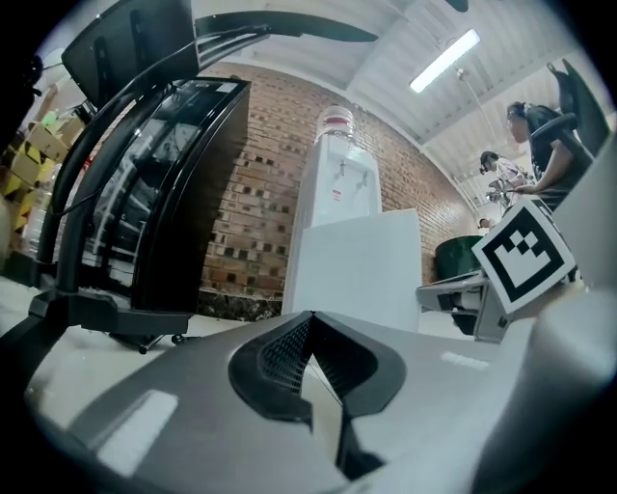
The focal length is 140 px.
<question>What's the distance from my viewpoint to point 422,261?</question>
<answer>123.8 centimetres</answer>
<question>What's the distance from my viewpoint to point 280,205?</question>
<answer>80.8 centimetres</answer>
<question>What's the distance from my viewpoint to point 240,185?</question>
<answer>74.0 centimetres</answer>
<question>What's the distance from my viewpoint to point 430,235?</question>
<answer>138.5 centimetres</answer>
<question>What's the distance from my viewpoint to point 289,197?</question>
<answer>83.8 centimetres</answer>
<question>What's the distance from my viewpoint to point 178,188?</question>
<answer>28.6 centimetres</answer>
